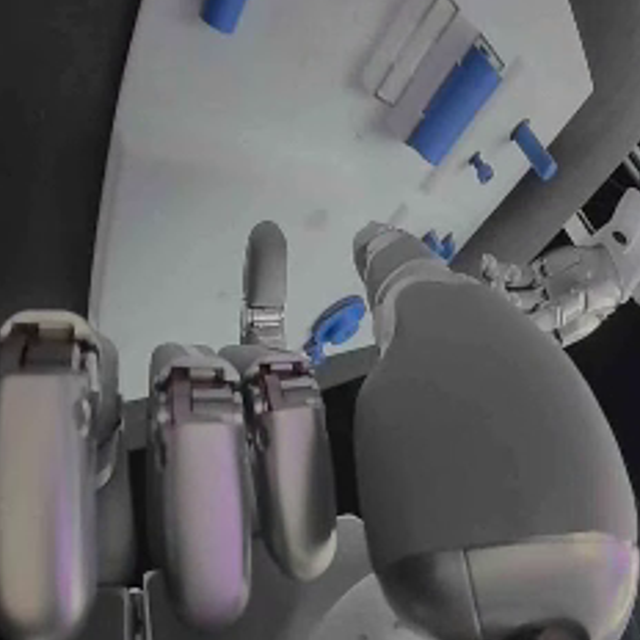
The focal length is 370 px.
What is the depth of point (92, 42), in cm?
10.4
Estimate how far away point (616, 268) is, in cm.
34.8
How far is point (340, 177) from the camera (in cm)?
23.0
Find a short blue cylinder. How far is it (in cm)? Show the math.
Location: (473, 81)
Opposite edges: (418, 154), (489, 59)
Apparent size = sqrt((489 - 418)**2 + (154 - 59)**2) = 119 px
True size ~ 5.9 cm
Distance = focal length * true size / apparent size = 370 * 5.9 / 119 = 18.3 cm
